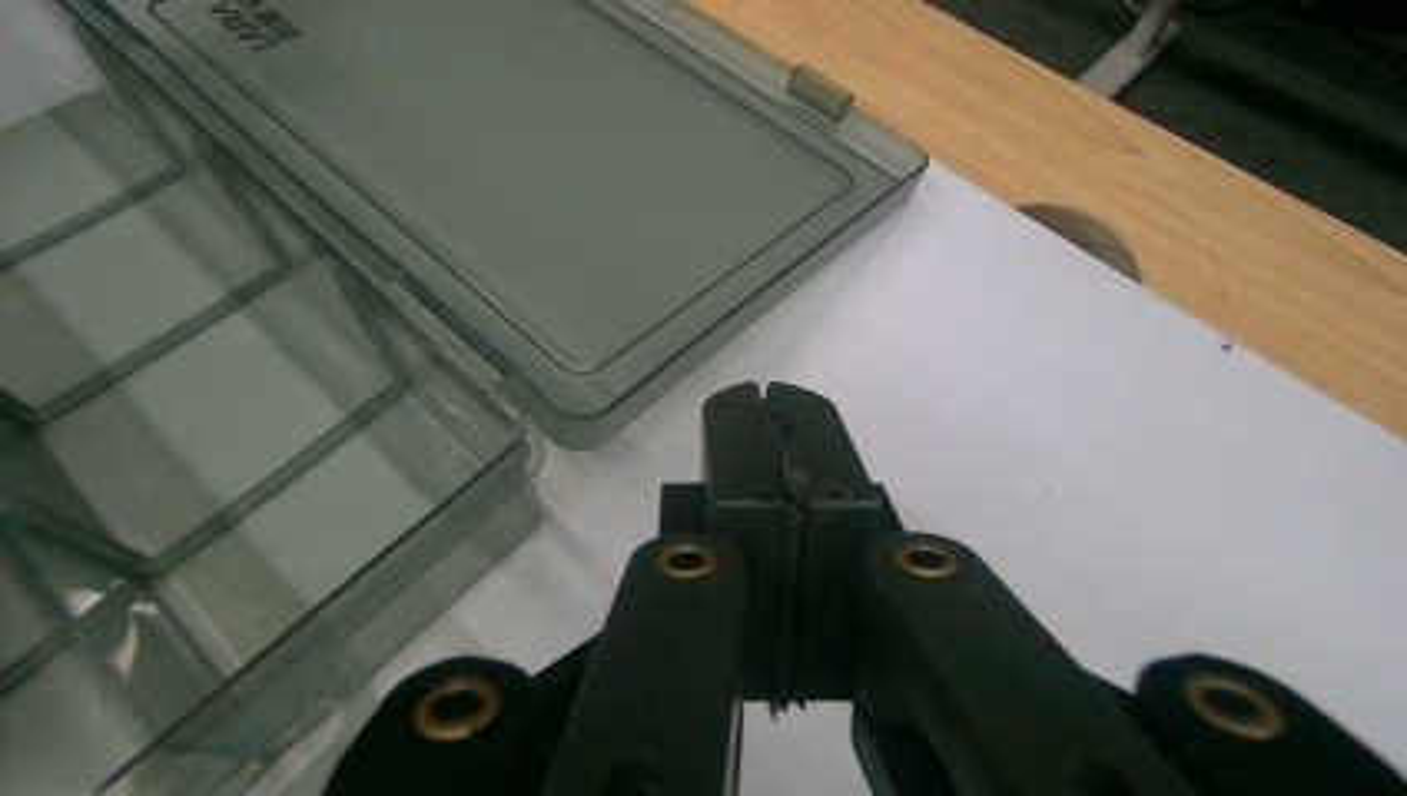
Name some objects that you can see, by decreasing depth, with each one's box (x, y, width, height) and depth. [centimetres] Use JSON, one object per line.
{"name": "clear plastic compartment box", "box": [0, 0, 926, 793], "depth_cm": 17.7}
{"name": "white paper sheet", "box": [385, 166, 1022, 630], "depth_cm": 16.9}

